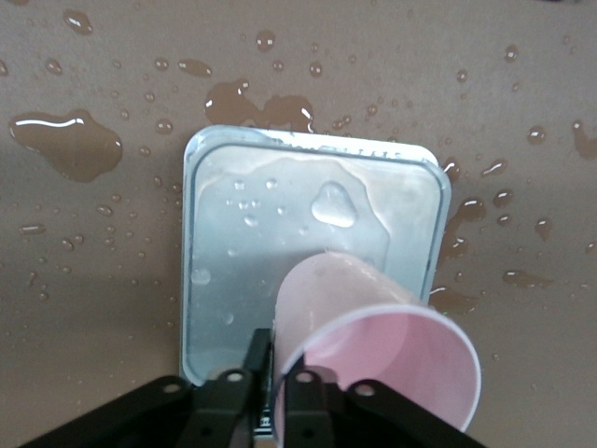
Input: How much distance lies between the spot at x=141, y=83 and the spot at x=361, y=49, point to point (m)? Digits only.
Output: 0.126
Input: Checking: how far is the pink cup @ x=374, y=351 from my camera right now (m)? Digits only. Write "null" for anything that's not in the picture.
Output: 0.184
